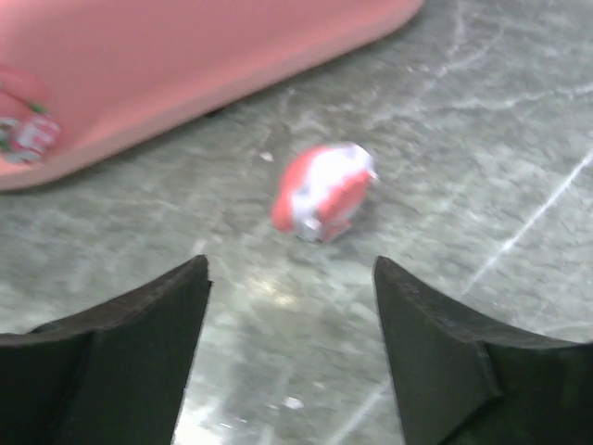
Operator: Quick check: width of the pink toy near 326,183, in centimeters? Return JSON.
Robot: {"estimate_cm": 4.0}
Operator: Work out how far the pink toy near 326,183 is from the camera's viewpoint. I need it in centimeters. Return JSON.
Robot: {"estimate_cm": 15.9}
